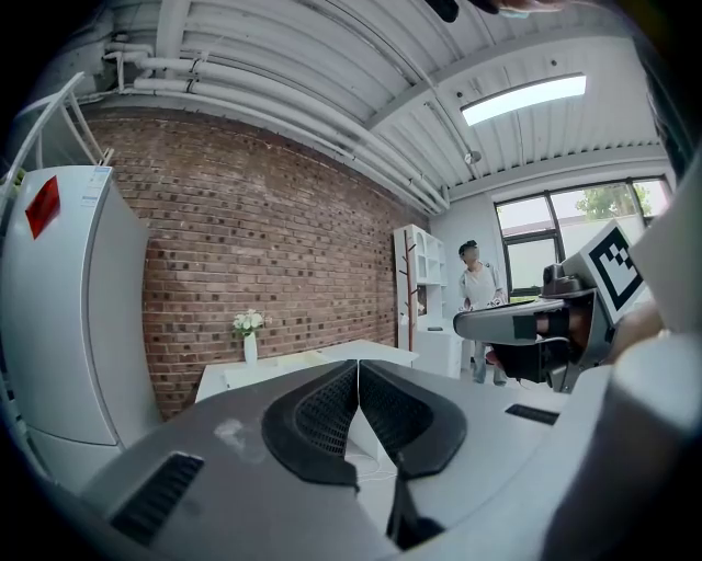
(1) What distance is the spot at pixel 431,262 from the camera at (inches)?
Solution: 77.2 inches.
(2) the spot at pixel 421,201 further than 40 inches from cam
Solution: Yes.
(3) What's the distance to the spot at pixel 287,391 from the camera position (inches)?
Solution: 2.6 inches.
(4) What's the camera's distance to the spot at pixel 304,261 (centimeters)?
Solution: 120.7 centimeters.
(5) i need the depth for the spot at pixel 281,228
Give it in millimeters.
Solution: 1099 millimeters.
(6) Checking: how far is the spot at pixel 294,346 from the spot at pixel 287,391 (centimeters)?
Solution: 117.9 centimeters.
